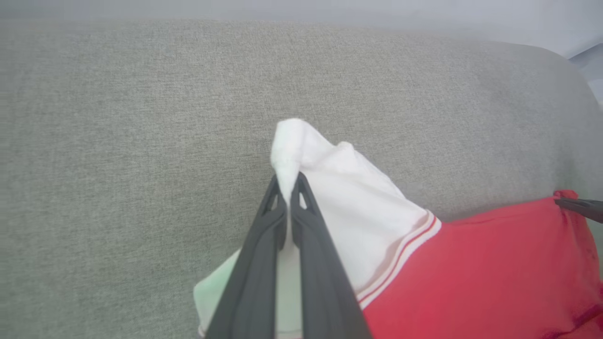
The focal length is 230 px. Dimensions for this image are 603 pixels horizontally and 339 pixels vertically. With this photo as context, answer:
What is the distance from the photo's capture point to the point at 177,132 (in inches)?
6.97

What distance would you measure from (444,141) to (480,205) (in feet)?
0.249

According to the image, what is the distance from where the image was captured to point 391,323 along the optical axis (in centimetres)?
17.2

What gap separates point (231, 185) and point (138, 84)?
0.112 m

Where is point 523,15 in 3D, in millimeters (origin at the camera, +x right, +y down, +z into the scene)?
(472, -308, 460)

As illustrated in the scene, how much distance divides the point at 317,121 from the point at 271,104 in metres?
0.044

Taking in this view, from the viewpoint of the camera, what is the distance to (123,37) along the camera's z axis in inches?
7.69

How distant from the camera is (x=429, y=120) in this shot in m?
0.248

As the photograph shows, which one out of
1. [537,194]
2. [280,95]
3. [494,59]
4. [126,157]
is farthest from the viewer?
[494,59]

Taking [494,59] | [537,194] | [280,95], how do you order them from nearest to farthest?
[280,95]
[537,194]
[494,59]

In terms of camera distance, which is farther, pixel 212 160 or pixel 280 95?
pixel 280 95

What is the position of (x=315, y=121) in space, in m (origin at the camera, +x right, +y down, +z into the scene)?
(0.013, -0.036, 0.210)

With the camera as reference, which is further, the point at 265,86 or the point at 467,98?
the point at 467,98

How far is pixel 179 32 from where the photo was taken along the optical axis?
0.211 metres

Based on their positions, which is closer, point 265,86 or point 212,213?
point 212,213

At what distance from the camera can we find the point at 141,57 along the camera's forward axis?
0.192 m

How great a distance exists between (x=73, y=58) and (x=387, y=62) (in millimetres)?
299

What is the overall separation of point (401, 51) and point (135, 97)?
0.936ft

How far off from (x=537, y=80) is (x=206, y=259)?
0.524m

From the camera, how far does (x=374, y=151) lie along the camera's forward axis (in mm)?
216

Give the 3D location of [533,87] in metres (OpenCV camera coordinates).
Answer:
(0.361, -0.113, 0.340)

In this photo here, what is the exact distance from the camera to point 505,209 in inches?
9.50

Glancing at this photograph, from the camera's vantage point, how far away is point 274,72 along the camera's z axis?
219 mm
